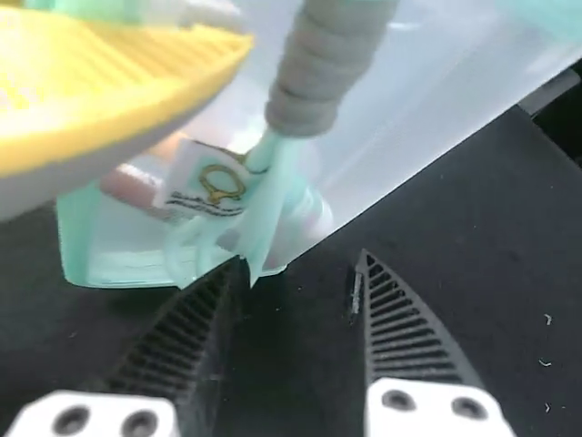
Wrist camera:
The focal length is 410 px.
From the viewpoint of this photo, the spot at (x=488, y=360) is 10.5 inches away.
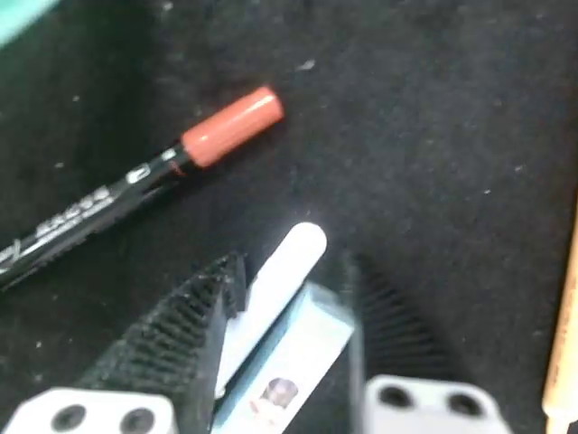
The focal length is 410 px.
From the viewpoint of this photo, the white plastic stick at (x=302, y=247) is 4.7 inches away.
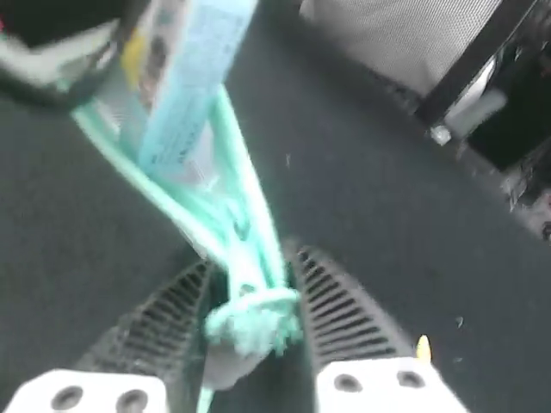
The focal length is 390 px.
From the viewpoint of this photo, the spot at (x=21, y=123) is 13.6 inches away.
